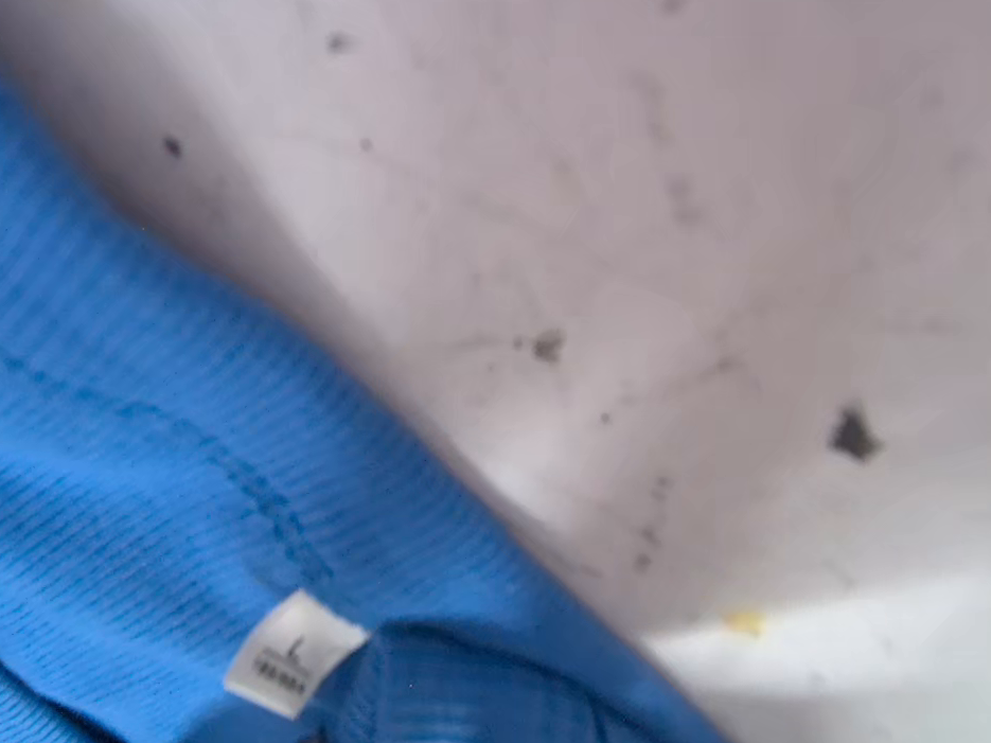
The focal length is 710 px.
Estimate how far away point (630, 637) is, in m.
0.085
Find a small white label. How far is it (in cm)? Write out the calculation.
Pixel: (300, 639)
Opposite edges: (258, 624), (321, 683)
Size in the image = √((321 − 258)² + (683 − 624)²) = 86 px
True size ≈ 1.2 cm
Depth = focal length × true size ÷ size in the image = 710 × 1.2 ÷ 86 = 9.9 cm
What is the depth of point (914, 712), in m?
0.079
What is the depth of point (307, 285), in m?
0.066
